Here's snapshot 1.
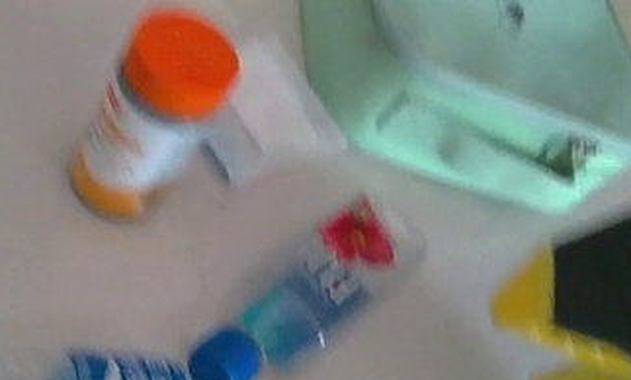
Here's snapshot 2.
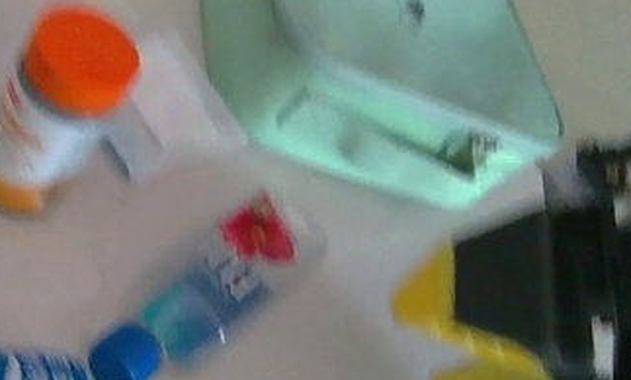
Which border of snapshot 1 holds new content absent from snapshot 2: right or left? left
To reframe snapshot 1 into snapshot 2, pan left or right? right
